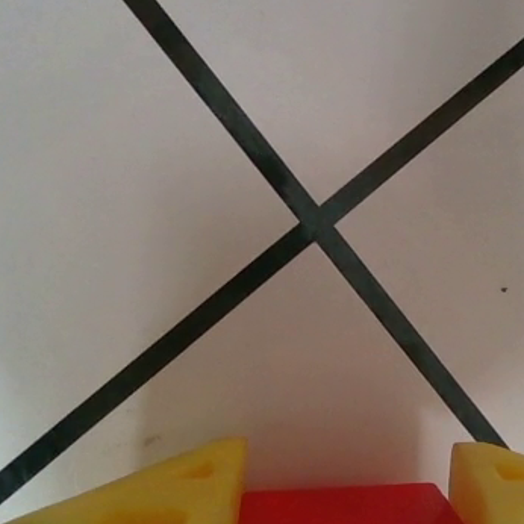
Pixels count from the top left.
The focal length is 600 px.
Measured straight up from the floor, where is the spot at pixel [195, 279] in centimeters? 0.0 centimeters.
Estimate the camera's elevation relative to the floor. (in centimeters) 9.6 centimeters.
